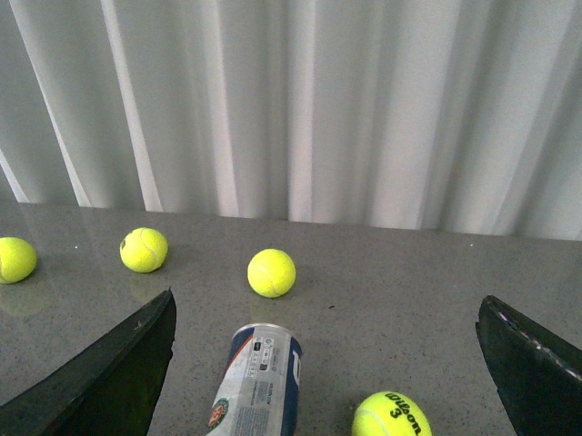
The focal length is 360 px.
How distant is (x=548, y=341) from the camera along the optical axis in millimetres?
78

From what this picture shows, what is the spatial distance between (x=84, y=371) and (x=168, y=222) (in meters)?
0.661

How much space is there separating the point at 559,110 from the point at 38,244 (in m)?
0.902

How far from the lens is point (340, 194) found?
26.65 inches

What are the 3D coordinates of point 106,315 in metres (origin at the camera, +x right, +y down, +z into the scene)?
(-0.249, 0.126, 0.485)

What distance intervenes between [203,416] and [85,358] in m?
0.342

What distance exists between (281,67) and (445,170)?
337 mm

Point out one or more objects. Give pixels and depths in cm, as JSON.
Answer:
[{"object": "tennis can", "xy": [256, 381], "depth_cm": 32.1}]

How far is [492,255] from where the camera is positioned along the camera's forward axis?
24.20 inches

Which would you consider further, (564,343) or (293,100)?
(293,100)

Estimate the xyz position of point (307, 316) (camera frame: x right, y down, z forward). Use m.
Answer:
(0.022, 0.127, 0.486)

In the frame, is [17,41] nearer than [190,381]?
No

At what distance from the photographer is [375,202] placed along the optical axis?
675mm

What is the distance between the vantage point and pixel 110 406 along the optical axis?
71 mm

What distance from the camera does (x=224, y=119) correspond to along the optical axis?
618 mm

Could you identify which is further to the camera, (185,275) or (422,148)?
(422,148)

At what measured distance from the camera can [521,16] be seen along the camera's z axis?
0.506 metres

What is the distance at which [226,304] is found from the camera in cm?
50.4
